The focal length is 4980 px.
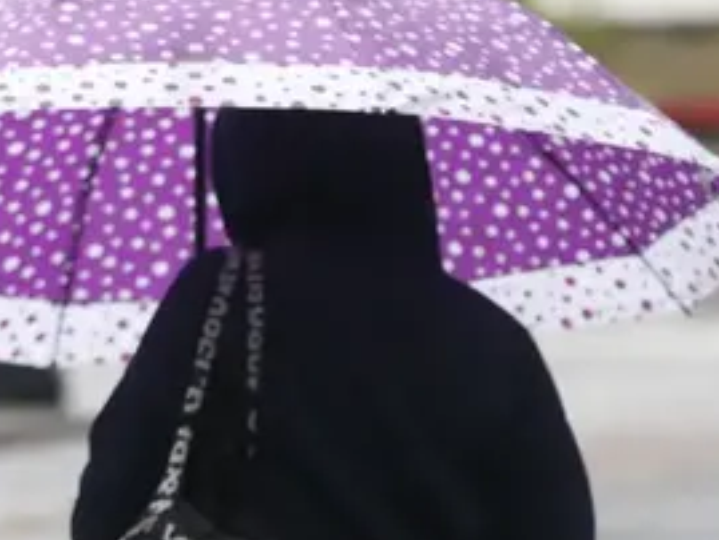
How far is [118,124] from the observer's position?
644cm

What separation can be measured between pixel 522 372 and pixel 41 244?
135cm

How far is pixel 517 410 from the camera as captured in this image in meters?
5.18

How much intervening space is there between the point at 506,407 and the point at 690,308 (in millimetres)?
662

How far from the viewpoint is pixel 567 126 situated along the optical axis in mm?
5579

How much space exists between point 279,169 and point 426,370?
0.91ft

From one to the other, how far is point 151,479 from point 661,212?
4.22ft

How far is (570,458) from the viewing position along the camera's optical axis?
17.1ft

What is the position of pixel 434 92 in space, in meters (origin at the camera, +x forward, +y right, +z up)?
(5.38, 0.08, 0.19)

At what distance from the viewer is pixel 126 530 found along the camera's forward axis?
17.0ft

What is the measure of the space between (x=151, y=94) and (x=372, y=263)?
0.34 metres

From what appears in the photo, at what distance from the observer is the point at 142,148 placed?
21.1ft

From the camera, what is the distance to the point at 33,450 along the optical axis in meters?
29.0

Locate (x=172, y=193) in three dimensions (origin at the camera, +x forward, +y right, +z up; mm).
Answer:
(6444, -241, 98)

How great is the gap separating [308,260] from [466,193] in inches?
45.6

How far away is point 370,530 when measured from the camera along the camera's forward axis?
201 inches

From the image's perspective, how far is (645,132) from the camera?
5680 millimetres

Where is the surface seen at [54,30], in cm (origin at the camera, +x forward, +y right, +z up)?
(554, -34, 27)
